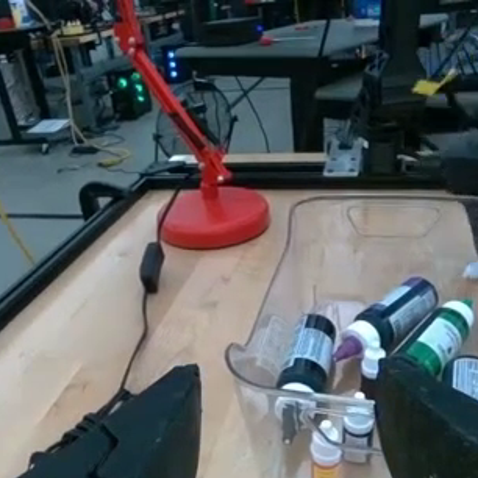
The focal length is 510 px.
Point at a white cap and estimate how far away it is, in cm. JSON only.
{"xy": [324, 447], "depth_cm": 27.0}
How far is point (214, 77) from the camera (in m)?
1.212
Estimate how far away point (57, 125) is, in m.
3.974
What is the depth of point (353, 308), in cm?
46.6
